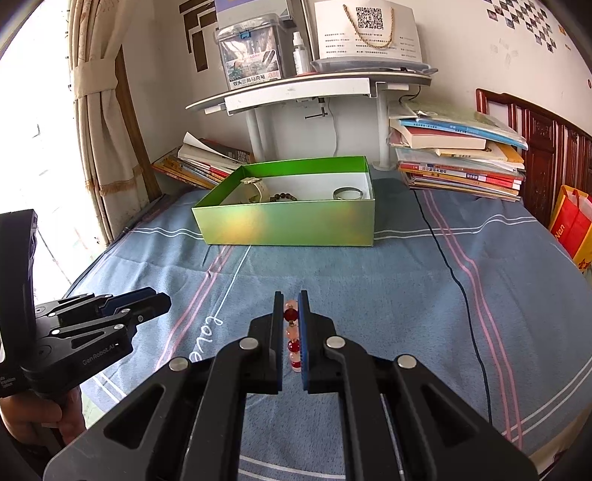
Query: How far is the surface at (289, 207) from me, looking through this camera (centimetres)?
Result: Roughly 30.4 centimetres.
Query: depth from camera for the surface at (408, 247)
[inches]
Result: It's 11.9 inches away.
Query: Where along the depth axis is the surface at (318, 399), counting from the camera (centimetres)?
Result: Roughly 16.2 centimetres from the viewpoint.
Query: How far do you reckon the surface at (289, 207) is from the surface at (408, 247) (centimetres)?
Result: Estimated: 17.8 centimetres.
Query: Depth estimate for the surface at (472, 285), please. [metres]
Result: It's about 0.216 metres away.
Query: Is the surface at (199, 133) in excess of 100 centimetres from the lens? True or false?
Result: false
